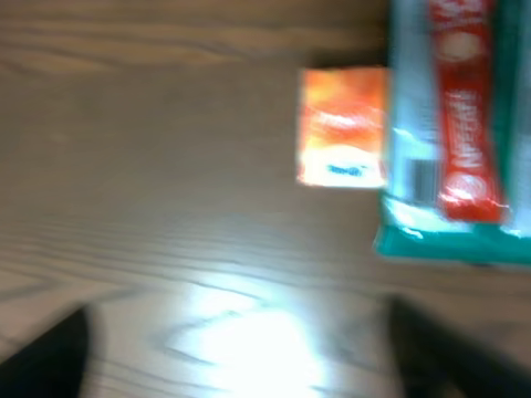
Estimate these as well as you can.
How far must the jaws travel forward to reach the level of the orange box seen at (343, 95)?
A. 15.4 centimetres
B. 22.7 centimetres
A
How much do I need to move up or down, in my own frame, to center the gripper on the orange box seen at (343, 95)?
A. up 3.7 centimetres
B. down 3.7 centimetres
A
Does the end effector need a leftward or rightward shift to align with the orange box seen at (343, 95)?
A. left
B. right
B
